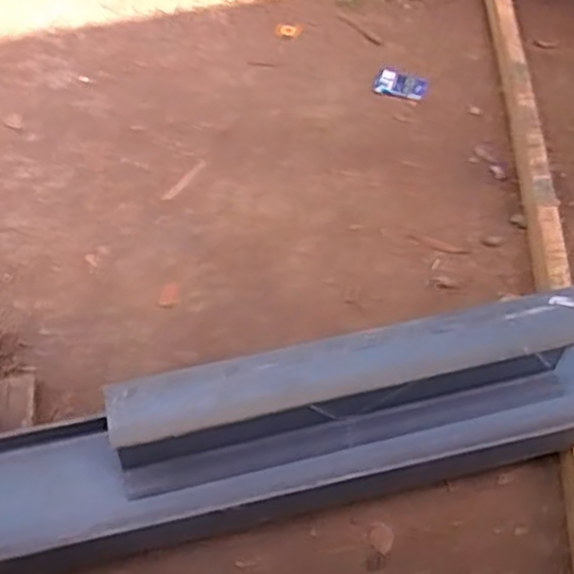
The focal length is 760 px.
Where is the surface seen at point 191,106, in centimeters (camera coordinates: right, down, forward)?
(-19.1, -36.3, 149.4)

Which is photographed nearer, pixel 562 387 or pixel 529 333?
pixel 529 333

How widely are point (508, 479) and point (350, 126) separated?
0.740 metres

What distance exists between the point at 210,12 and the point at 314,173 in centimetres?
53.0

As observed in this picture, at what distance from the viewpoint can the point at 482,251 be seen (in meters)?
1.306

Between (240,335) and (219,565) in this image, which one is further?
(240,335)

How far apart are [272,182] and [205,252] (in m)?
0.197

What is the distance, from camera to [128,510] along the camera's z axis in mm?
909

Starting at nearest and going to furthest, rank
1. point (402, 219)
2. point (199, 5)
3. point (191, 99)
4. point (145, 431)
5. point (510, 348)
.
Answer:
1. point (145, 431)
2. point (510, 348)
3. point (402, 219)
4. point (191, 99)
5. point (199, 5)

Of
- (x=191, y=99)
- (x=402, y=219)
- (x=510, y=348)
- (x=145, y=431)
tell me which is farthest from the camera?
(x=191, y=99)

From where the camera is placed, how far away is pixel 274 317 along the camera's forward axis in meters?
1.167

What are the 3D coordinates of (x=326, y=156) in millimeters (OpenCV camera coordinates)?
(75, -249, 1422)

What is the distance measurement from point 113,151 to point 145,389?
26.88 inches

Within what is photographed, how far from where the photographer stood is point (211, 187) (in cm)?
135.8

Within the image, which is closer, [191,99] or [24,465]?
[24,465]

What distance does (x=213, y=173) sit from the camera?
4.503ft

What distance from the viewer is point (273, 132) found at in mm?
1448

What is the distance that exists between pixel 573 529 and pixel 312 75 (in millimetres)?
984

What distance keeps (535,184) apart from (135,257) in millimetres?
711

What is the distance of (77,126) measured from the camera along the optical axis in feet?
4.672

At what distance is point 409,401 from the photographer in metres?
0.988

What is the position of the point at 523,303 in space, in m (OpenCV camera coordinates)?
(0.287, 0.018, 0.927)

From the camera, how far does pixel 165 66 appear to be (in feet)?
5.136
